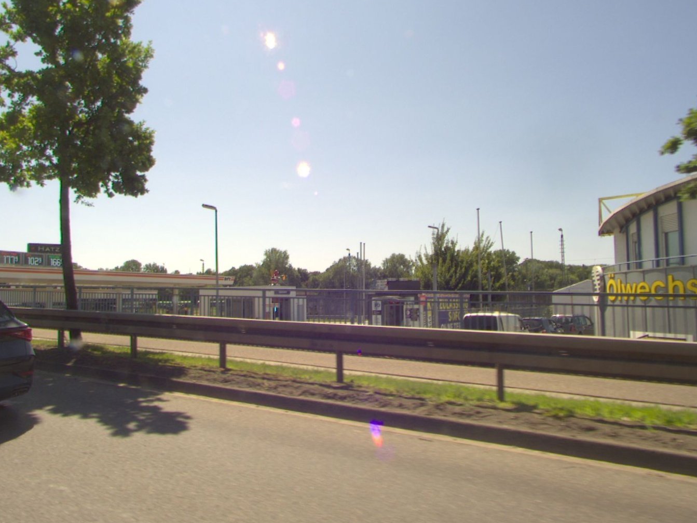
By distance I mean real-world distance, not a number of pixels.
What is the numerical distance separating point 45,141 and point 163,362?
15.6 ft

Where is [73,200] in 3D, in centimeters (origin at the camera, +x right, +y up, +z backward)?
(-537, 114, -980)

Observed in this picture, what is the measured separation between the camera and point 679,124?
230 inches

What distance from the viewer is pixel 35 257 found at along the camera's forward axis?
127 ft

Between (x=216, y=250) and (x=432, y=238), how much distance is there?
12.6m

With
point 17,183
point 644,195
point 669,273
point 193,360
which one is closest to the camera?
point 193,360

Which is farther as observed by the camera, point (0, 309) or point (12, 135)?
point (12, 135)

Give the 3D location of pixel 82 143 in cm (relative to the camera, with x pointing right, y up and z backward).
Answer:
(-527, 223, -992)

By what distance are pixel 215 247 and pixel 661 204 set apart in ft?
60.7

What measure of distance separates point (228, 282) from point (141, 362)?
48639 mm

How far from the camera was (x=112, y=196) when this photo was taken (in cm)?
1087

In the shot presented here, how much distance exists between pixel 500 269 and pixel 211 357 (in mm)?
27978

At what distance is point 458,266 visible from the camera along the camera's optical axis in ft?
94.4

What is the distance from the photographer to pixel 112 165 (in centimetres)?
1032

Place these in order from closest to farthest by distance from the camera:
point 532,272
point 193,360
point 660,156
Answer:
1. point 660,156
2. point 193,360
3. point 532,272

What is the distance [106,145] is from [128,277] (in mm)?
39429

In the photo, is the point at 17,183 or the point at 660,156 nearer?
the point at 660,156

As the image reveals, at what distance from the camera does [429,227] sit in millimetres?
33439

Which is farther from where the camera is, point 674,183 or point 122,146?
point 674,183

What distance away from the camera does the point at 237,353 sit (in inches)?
379

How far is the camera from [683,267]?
16.6m

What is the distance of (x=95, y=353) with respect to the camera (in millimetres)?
8788

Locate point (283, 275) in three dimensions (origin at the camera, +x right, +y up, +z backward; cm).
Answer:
(-804, -165, -6167)
